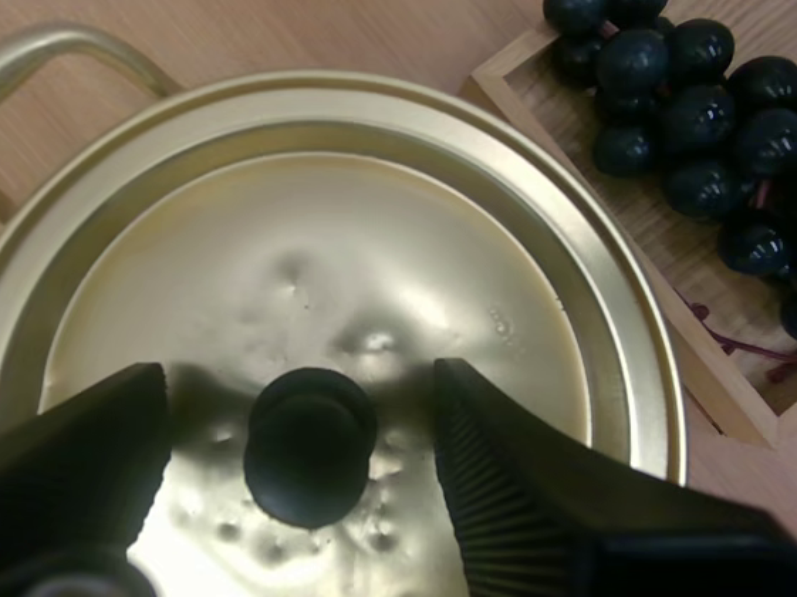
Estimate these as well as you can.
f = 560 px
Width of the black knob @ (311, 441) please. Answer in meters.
~0.022m

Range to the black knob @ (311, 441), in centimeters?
~9.9cm

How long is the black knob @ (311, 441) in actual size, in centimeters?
~3.2cm

